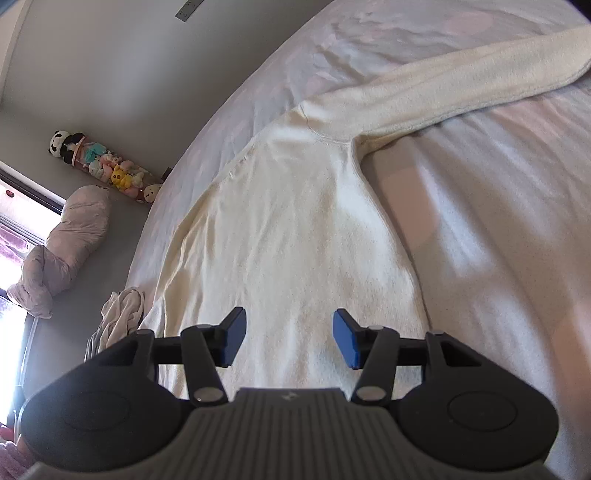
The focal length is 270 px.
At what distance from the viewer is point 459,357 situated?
0.070 meters

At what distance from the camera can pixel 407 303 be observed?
157 millimetres

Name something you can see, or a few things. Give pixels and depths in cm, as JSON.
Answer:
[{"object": "bundled duvet", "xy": [63, 247], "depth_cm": 133.2}, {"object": "grey wall", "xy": [111, 74], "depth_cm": 138.4}]

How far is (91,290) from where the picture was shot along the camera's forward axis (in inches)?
58.26

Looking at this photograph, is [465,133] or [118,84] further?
[118,84]

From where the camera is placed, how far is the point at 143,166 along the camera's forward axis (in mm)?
2040

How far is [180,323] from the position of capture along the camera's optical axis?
39.1 centimetres

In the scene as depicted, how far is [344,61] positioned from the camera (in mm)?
366

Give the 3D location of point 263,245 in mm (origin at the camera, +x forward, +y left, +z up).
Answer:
(305, 29, 3)

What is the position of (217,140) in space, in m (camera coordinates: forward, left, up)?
(0.733, 0.208, 0.308)

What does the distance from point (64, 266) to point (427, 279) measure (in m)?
1.844

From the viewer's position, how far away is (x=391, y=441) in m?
0.041

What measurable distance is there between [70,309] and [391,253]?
6.154ft

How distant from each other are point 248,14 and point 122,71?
0.961 meters

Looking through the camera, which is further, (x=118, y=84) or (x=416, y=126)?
(x=118, y=84)

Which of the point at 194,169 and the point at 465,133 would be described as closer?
the point at 465,133

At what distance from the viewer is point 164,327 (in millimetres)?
405
